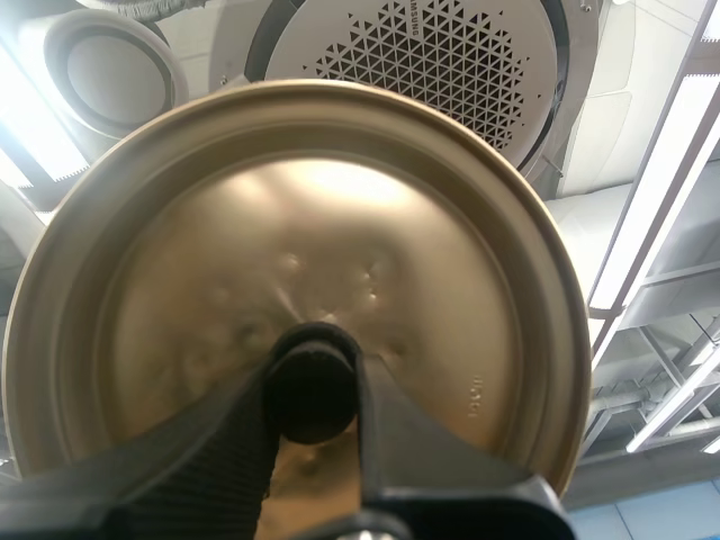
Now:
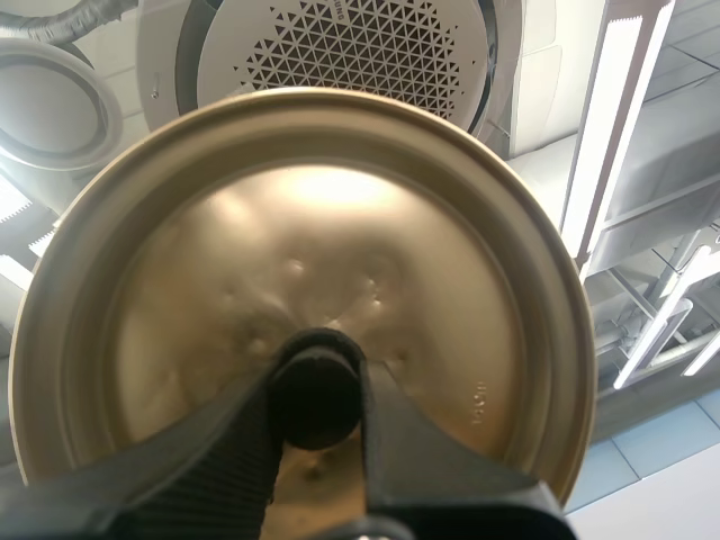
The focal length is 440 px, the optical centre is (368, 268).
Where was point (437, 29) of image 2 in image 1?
[508, 58]
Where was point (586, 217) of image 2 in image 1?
[628, 269]
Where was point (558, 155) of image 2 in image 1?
[608, 202]
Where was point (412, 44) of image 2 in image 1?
[481, 69]
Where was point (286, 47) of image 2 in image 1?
[356, 54]
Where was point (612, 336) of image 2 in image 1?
[633, 397]
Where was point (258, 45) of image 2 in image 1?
[330, 48]
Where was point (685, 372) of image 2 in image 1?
[705, 449]
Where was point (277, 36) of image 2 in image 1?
[350, 42]
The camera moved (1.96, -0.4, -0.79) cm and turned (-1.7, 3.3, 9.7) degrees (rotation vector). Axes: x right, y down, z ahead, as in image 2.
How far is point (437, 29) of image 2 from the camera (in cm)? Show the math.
Same point in image 1: (508, 58)
Lens distortion: small
Without the rotation = (508, 58) rotated by (1.7, -3.3, -9.7) degrees = (444, 26)
Disparity in x = 444 - 437 = 7 px, too small to triangulate
Depth: about 112.3 cm
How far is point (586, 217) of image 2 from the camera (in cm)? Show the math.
Same point in image 1: (628, 269)
Lens distortion: small
Without the rotation = (628, 269) rotated by (1.7, -3.3, -9.7) degrees = (591, 216)
Disparity in x = 591 - 586 = 5 px, too small to triangulate
Depth: about 213.8 cm
